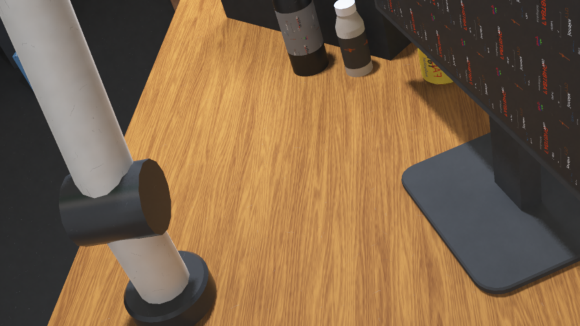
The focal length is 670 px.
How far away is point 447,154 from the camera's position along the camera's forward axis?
0.833 metres

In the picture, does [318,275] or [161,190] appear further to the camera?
[318,275]

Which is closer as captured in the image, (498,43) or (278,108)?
(498,43)

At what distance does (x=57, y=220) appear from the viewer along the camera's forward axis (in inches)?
89.59

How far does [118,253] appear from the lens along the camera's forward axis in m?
0.687

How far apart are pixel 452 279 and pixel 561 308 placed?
0.359 feet

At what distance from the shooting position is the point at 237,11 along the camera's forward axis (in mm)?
1259

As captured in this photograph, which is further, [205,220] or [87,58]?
[205,220]

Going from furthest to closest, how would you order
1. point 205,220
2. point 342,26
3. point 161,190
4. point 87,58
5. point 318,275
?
point 342,26
point 205,220
point 318,275
point 161,190
point 87,58

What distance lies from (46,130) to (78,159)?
227.8 centimetres

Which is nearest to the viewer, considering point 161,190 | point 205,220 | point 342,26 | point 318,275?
point 161,190

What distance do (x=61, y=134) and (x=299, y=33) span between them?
19.32 inches

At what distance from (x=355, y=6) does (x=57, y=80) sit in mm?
513

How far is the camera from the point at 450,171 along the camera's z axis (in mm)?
808

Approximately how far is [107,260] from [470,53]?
51.6 centimetres

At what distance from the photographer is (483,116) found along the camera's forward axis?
2.904ft

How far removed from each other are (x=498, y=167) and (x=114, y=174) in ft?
1.367

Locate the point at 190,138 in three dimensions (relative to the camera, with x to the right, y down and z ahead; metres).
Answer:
(-0.152, -0.037, 1.021)

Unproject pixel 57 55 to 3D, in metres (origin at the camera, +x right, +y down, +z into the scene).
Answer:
(-0.201, -0.093, 0.580)

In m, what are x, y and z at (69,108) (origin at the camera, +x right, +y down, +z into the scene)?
(-0.197, -0.049, 0.599)

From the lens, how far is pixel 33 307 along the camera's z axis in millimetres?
1990

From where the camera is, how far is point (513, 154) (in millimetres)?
694

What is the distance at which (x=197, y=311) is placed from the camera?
73.6cm
